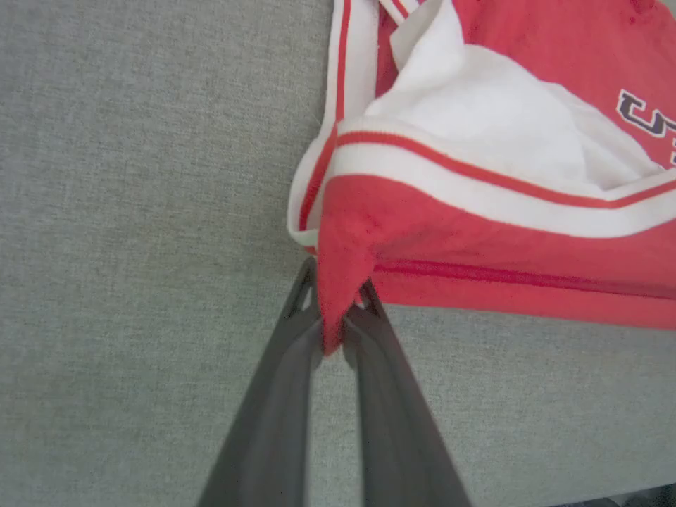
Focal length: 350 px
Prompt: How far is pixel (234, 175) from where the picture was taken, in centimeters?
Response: 14.0 centimeters

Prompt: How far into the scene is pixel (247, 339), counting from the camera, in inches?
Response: 5.7 inches

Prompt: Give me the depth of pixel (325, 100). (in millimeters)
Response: 149 millimeters

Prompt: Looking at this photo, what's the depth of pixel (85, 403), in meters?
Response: 0.130 meters

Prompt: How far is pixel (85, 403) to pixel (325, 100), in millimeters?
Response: 161 millimeters

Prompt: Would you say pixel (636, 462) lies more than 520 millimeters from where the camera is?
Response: No

